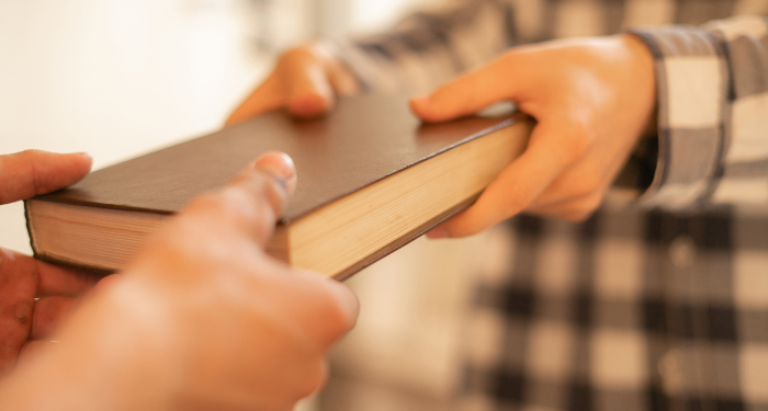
Query: How far away from the viewer does the shirt cuff seen at [686, 114] sit?
A. 6 centimeters B. 12 centimeters C. 25 centimeters
Result: C. 25 centimeters
